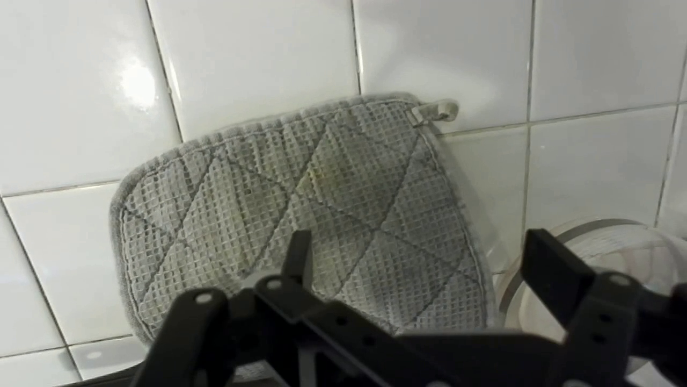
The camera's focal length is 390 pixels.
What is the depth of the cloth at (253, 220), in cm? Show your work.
Physical size ≈ 19.3 cm
Edges: (110, 229), (466, 209)
Size in the image = sqrt((466 - 110)^2 + (229 - 209)^2) = 357 px
Depth = focal length * physical size / size in the image = 390 * 19.3 / 357 = 21.1 cm
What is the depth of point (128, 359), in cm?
28.2
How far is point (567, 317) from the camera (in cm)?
13.1
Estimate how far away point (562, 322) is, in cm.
13.3
